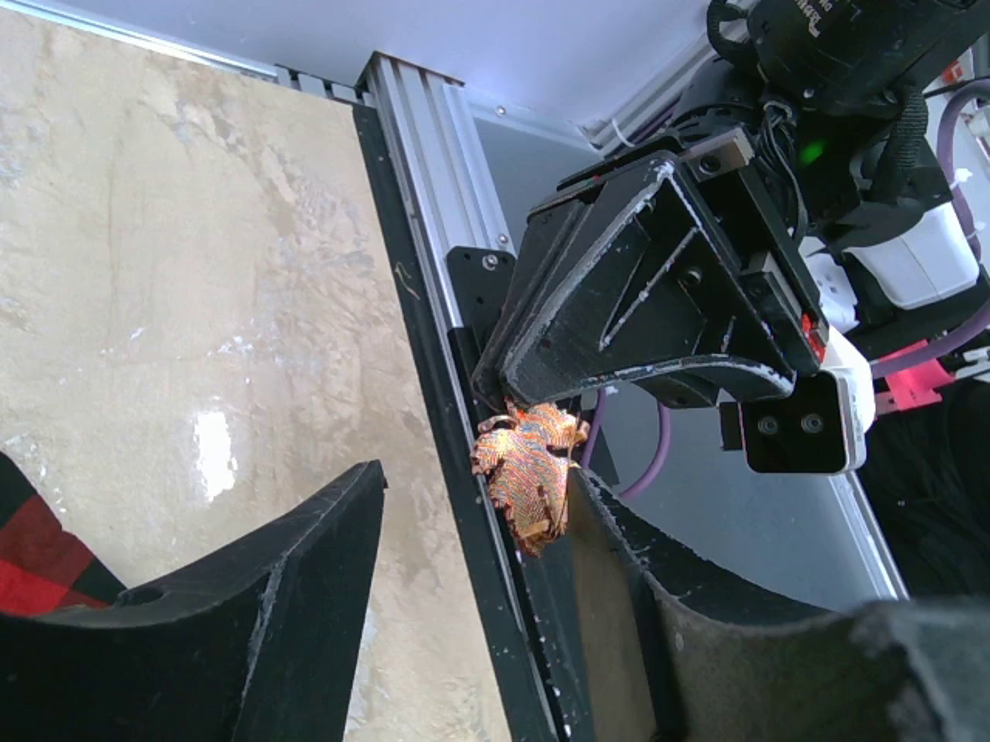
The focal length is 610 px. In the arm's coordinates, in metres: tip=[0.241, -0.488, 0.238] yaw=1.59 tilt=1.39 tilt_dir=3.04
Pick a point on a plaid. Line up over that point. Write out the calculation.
Plaid: pixel (50, 571)
Where the gripper would land: (243, 597)
Offset right in the image ≈ -0.084 m
Offset up in the image ≈ 0.001 m
Image right, in the arm's axes = (cos(yaw), sin(yaw)) = (cos(1.59), sin(1.59)) = (-0.019, 1.000)
Image up, in the arm's axes = (-sin(yaw), cos(yaw)) = (-1.000, -0.019)
Move = offset right · image right + offset up · image up = -0.084 · (-0.019, 1.000) + 0.001 · (-1.000, -0.019) = (0.001, -0.084) m
Target = tip + move = (0.241, -0.488) + (0.001, -0.084) = (0.242, -0.572) m
Length of the move = √(0.001² + (-0.084)²) = 0.084 m
Lined up to begin with (within 0.02 m)? 0.084 ≥ 0.02, so no
